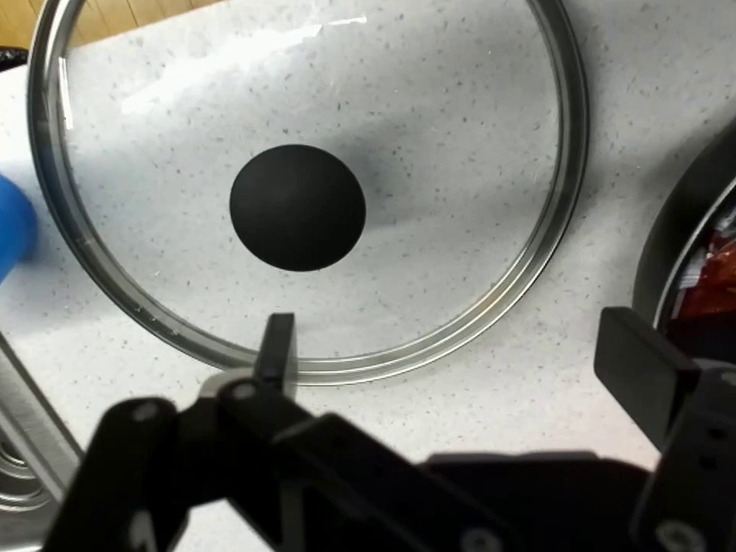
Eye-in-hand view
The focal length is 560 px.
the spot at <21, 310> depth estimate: 339 millimeters
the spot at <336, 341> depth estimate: 352 millimeters
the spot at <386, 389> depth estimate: 372 millimeters
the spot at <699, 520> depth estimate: 74 millimeters
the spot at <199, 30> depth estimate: 262 millimeters
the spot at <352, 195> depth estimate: 234 millimeters
